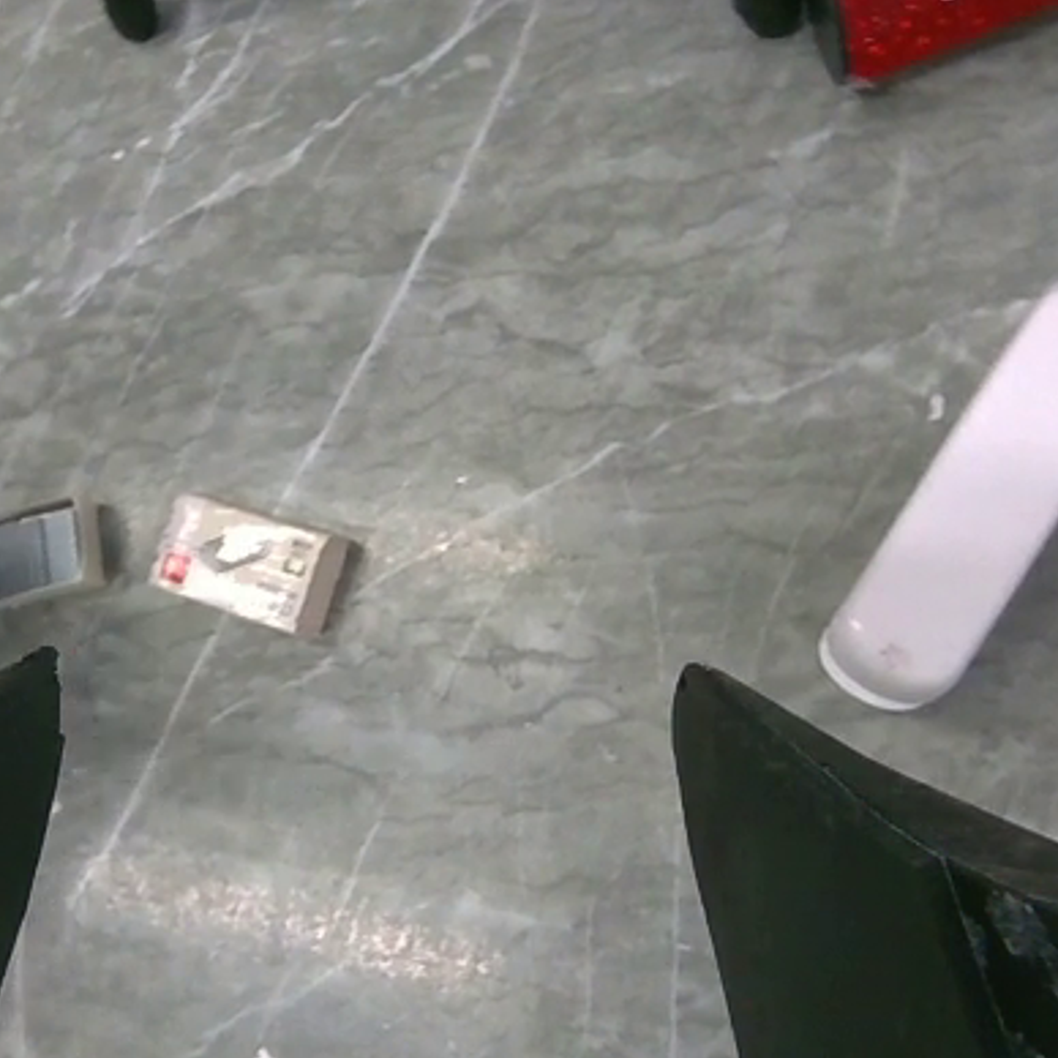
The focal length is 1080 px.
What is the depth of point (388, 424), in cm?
33.1
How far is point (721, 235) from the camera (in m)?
0.306
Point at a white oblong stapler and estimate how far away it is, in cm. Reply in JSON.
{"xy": [977, 519], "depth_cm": 23.2}
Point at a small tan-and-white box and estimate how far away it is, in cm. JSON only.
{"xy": [257, 568], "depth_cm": 32.0}
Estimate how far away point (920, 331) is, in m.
0.285
